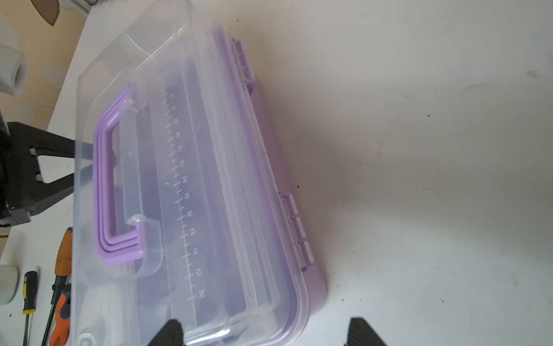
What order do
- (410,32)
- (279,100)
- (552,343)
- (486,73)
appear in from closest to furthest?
(552,343), (486,73), (410,32), (279,100)

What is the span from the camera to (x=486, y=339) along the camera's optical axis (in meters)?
0.175

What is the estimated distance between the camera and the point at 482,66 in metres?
0.219

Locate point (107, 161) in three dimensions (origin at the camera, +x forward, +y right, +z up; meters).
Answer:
(0.233, -0.151, 0.009)

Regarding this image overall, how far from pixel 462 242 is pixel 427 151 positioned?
0.223ft

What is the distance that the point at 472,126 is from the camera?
0.693ft

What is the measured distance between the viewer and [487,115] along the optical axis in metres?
0.209

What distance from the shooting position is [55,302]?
0.375m

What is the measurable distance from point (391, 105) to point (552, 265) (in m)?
0.147

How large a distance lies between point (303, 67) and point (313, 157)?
99mm

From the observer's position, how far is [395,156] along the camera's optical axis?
22.9 cm

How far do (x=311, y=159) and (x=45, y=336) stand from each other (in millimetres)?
459

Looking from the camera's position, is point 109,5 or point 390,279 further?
point 109,5

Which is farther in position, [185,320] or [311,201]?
[311,201]

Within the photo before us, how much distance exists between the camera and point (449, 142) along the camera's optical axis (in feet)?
0.706

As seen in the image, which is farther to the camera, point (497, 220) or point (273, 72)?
point (273, 72)

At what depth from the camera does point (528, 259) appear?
17.7 cm

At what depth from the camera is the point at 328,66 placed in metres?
0.282

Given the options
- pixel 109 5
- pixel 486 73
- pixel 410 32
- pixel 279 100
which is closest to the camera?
pixel 486 73

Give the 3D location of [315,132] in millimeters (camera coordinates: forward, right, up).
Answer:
(268, 37, 37)

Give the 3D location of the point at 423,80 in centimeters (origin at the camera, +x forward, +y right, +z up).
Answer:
(23.6, 12.4, 7.3)

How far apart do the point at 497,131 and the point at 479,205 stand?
0.053m

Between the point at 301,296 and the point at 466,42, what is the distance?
0.230 metres
